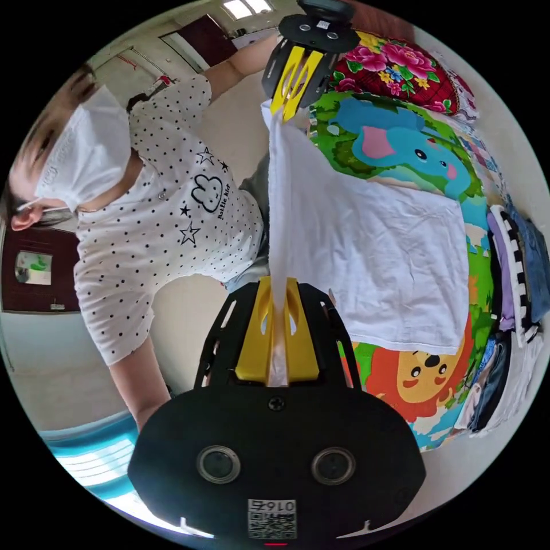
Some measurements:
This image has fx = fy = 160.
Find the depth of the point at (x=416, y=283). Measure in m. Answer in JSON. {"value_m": 0.305}
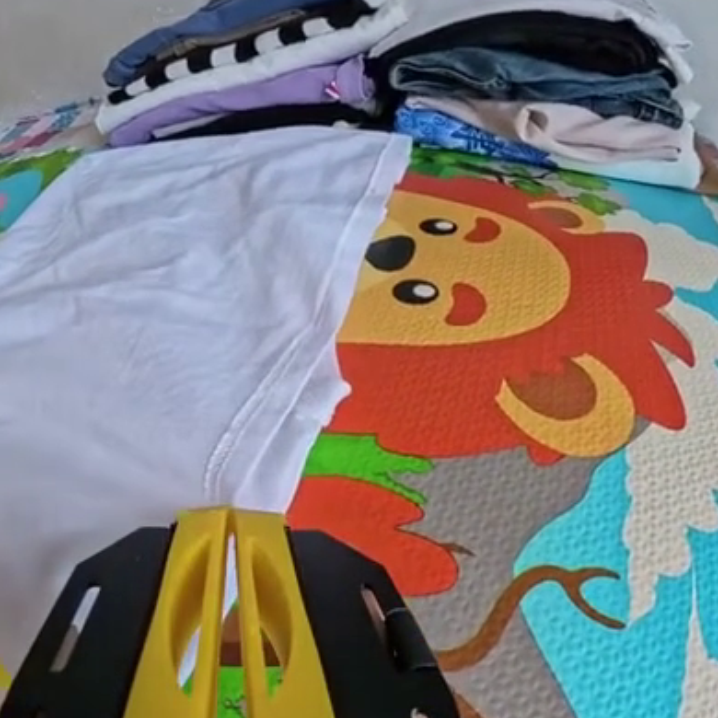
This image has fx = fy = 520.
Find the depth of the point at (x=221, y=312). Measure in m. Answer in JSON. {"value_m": 0.361}
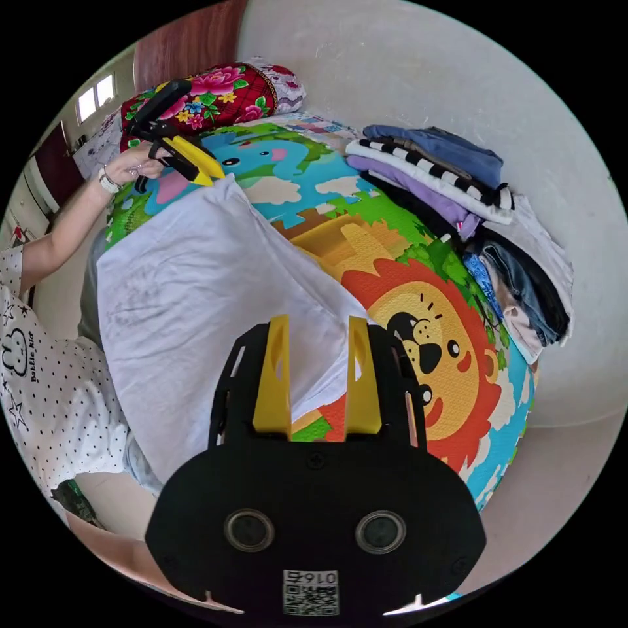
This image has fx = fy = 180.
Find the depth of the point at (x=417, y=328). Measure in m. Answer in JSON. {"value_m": 0.267}
